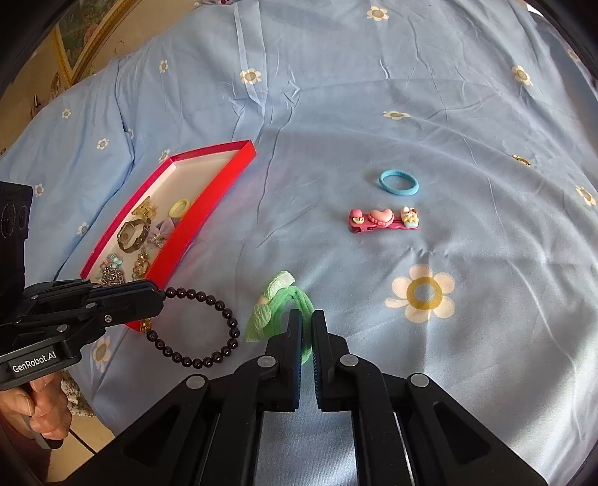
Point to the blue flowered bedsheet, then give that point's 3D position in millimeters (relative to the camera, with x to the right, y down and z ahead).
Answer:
(486, 262), at (135, 4, 131)

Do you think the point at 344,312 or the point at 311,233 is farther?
the point at 311,233

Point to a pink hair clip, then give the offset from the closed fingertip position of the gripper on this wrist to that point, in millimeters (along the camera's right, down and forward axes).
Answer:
[385, 221], offset (63, -65, 43)

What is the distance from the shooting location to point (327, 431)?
9.0 centimetres

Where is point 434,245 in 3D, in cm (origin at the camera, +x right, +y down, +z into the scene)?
(9.9, -0.9, 15.5)

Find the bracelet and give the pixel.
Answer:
(209,329)

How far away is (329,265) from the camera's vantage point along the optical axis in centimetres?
17.0

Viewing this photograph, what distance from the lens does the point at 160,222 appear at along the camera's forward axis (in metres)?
0.262

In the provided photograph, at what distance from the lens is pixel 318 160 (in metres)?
0.278

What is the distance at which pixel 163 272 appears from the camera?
0.201 m

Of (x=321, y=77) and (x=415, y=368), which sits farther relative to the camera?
(x=321, y=77)

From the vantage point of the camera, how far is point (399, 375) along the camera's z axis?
10.4 cm

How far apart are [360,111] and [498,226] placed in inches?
11.69

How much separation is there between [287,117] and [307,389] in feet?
1.477

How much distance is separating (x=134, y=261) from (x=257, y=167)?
223mm

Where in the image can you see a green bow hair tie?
[275, 310]

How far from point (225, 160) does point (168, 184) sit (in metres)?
0.124

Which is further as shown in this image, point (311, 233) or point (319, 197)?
point (319, 197)

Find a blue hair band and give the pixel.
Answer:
(399,182)

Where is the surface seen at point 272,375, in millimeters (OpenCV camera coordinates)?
(-11, 42, 73)

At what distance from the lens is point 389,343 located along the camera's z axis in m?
0.119

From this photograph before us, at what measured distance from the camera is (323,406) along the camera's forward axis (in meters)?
0.066
